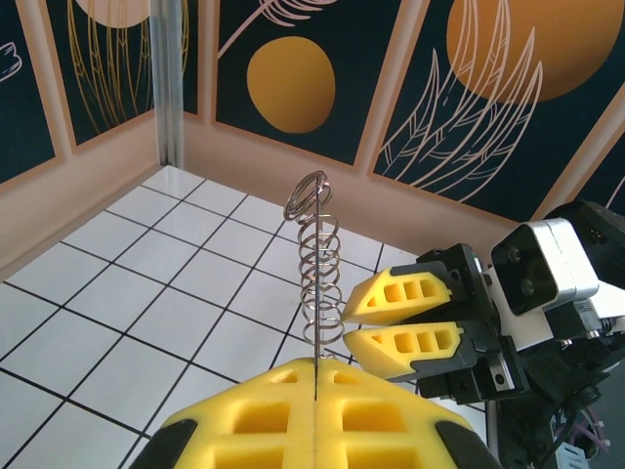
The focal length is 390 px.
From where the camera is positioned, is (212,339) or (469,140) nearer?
(212,339)

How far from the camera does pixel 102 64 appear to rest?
63.4 cm

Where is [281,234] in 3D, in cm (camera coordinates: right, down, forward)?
(-5.5, -0.3, 74.4)

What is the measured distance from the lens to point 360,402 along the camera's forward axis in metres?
0.072

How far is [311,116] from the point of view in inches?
29.60

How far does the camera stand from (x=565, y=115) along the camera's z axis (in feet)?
2.013

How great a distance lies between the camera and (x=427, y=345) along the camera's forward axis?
21.6 cm

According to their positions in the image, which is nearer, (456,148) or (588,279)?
(588,279)

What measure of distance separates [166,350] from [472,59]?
0.634 m

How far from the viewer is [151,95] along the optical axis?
779mm

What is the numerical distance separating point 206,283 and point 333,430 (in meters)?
0.580

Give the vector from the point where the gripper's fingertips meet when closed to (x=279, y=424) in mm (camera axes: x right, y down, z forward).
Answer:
(-7, 2, -20)

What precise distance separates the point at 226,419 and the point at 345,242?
702 millimetres

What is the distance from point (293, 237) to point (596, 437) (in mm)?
545

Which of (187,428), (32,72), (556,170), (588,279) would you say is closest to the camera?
(187,428)

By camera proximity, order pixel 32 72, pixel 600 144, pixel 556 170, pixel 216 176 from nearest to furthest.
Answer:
pixel 32 72 < pixel 600 144 < pixel 556 170 < pixel 216 176

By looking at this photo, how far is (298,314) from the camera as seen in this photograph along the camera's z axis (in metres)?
0.605

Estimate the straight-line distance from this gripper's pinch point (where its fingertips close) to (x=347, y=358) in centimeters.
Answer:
49.1

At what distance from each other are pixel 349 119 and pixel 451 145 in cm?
19.3

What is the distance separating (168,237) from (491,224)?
60.9 cm

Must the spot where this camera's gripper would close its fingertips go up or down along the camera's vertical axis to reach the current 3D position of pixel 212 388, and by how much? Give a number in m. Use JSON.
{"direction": "down", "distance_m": 0.158}

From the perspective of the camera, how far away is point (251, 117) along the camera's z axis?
2.599 feet

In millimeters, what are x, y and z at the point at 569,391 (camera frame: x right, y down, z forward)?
(301, 180, 444)

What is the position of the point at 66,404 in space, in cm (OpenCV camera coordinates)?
(-28.0, 19.2, 43.9)

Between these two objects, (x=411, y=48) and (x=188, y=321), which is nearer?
(x=188, y=321)

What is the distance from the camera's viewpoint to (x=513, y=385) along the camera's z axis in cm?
22.3

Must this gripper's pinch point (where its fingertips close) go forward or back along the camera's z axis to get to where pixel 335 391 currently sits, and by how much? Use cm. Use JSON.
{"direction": "back", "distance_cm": 1.9}
